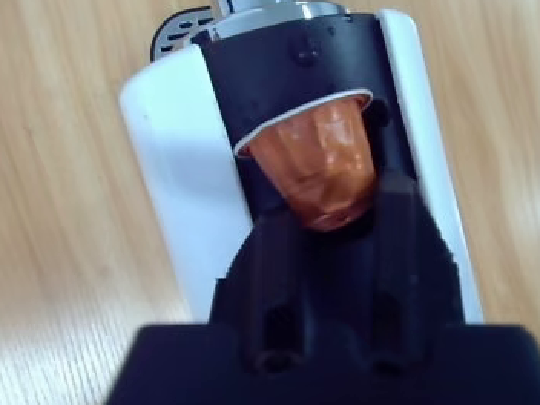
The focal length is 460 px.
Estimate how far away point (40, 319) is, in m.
0.30
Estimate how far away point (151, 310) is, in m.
0.32
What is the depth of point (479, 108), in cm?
37.7
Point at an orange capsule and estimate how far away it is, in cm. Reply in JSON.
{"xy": [321, 169], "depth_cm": 10.3}
